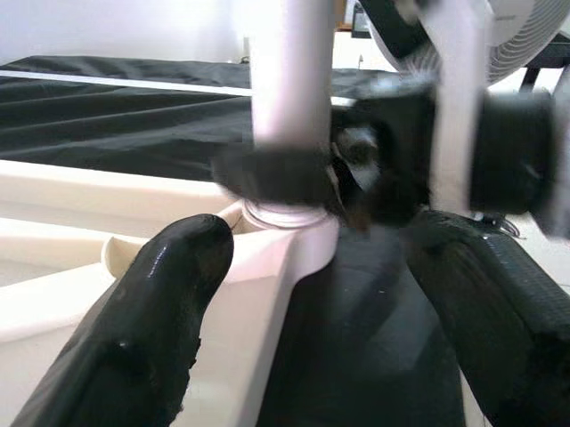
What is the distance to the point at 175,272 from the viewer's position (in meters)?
0.069

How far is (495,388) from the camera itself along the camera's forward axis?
0.211ft

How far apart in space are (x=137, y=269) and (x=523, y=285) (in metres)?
0.070

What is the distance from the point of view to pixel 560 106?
10.7cm

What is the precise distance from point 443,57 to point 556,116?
0.038 metres

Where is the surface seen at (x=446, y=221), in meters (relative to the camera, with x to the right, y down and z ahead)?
(0.036, 0.003, 0.081)

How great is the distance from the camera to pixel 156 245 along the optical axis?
0.077 meters

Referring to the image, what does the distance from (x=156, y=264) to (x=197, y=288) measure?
0.040 ft

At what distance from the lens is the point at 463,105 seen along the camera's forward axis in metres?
0.112

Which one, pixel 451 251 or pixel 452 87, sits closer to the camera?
pixel 451 251

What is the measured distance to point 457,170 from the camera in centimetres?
11.9

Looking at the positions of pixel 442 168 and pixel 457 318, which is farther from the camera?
pixel 442 168

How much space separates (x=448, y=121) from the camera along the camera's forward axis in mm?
116

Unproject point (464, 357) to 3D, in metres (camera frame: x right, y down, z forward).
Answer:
(0.036, 0.030, 0.071)

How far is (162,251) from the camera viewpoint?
0.073 m

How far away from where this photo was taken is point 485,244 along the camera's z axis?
7.0 cm

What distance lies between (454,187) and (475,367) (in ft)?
0.228

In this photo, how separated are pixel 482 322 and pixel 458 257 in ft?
0.043

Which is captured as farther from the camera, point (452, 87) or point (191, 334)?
point (452, 87)

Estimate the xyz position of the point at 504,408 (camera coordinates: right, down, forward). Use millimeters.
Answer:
(39, 36, 64)

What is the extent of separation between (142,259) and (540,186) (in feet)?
0.388
